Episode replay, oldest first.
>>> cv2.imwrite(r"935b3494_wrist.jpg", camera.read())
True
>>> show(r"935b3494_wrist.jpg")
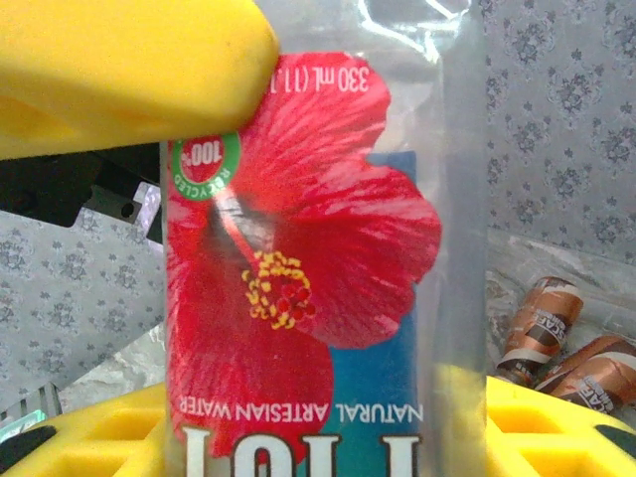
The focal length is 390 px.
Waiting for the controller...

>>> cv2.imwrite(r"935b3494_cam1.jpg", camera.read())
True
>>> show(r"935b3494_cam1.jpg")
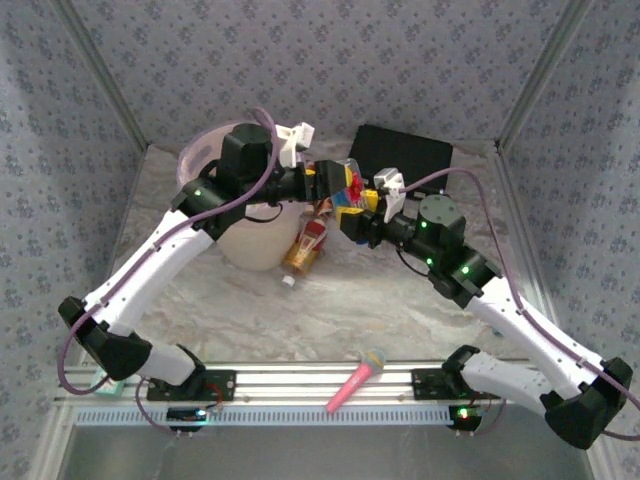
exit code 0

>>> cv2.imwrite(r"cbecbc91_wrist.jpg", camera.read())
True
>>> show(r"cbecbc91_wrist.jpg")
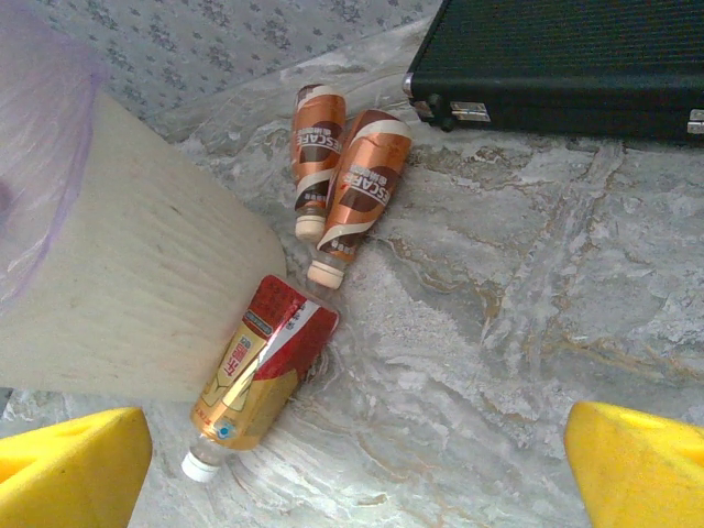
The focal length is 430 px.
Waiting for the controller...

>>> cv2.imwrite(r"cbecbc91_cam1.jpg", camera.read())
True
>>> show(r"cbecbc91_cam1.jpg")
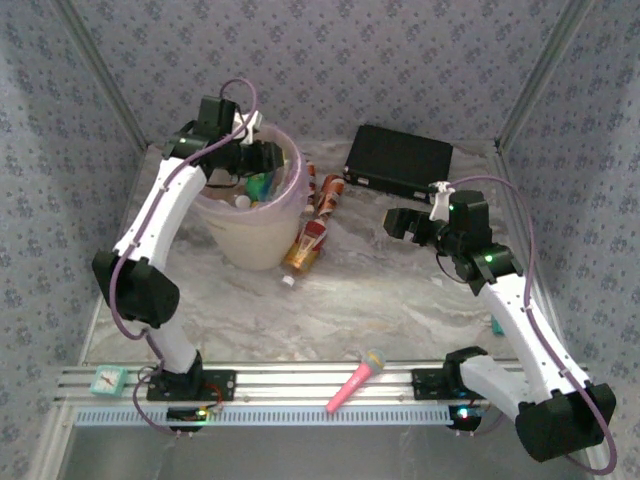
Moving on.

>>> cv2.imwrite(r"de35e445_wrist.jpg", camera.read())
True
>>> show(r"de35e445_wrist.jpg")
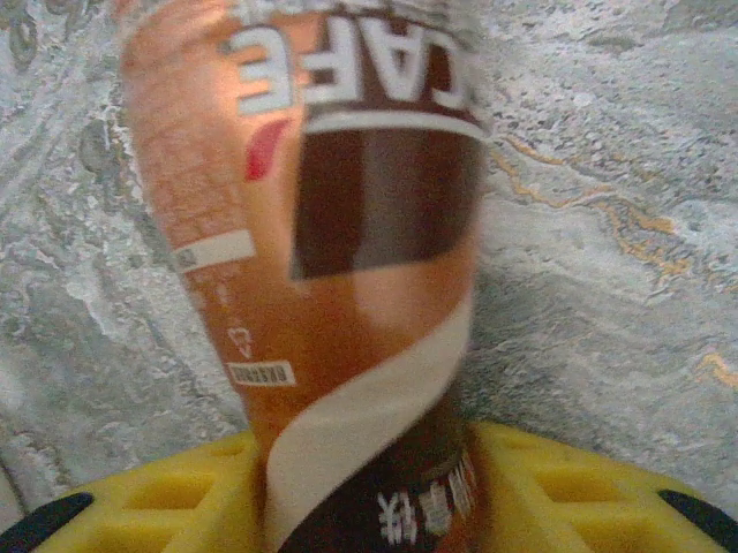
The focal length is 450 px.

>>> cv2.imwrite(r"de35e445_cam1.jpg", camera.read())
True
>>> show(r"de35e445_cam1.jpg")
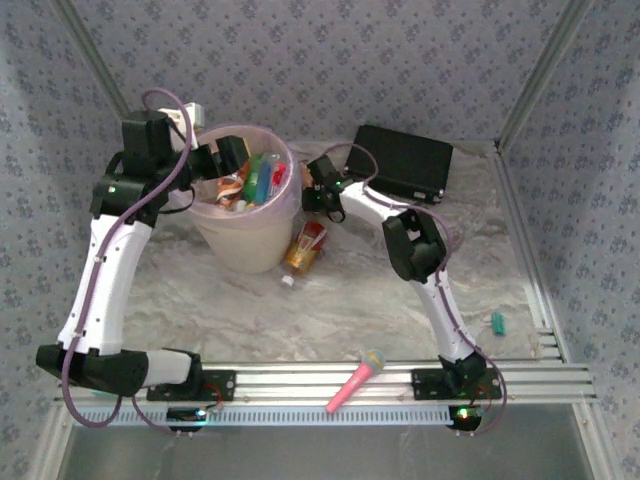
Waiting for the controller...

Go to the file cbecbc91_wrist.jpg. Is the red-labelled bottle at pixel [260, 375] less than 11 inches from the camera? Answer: no
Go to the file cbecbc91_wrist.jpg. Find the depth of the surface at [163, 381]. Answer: about 14.5 inches
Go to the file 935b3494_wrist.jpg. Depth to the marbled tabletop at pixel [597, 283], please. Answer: about 20.5 inches
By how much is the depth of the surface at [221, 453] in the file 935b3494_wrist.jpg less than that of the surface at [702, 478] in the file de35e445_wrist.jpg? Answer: 1.2 inches
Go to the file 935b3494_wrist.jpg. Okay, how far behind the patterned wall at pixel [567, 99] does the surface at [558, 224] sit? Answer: about 4.1 inches
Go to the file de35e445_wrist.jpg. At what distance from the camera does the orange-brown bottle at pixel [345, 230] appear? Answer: about 2.3 inches
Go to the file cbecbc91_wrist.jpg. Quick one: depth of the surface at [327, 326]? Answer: about 14.6 inches
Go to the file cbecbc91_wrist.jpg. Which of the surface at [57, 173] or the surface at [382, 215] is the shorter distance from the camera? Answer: the surface at [57, 173]
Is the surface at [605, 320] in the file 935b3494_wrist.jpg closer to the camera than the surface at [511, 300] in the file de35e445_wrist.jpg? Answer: no
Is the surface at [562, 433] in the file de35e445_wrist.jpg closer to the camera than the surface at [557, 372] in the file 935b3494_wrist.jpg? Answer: yes
